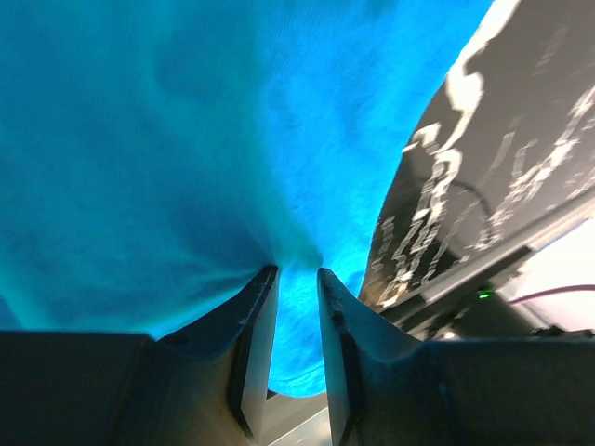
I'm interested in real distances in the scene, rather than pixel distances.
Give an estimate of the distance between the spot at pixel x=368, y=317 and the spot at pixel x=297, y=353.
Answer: ~10 centimeters
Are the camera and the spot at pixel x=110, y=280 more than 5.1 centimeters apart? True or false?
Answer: true
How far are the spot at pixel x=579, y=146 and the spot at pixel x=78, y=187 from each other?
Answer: ~33 centimeters
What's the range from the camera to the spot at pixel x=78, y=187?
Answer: ~9 centimeters
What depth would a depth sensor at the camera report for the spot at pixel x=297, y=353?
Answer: ~18 centimeters
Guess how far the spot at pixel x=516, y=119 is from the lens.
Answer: ~18 centimeters
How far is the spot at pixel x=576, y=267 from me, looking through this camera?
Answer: ~58 centimeters
